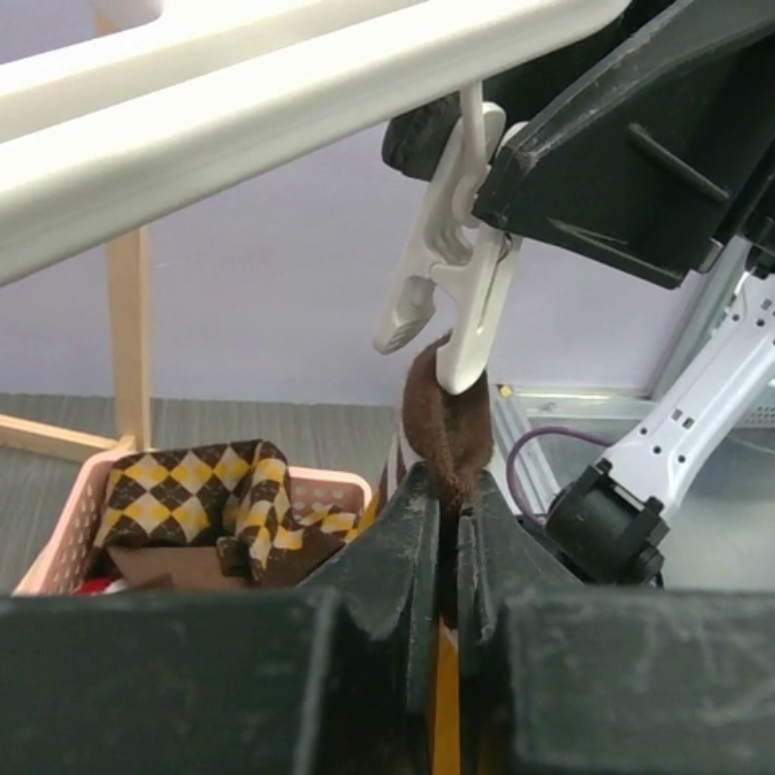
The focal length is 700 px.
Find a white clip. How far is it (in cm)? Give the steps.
Pixel: (454, 265)
Endpoints: (415, 223), (517, 255)
Apparent size = sqrt((517 - 415)^2 + (255 - 223)^2) = 107 px
Actual size: about 2.0 cm
Distance from the camera = focal length * actual size / apparent size = 700 * 2.0 / 107 = 13.1 cm
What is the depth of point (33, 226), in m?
0.069
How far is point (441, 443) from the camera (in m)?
0.132
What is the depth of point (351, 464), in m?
0.688
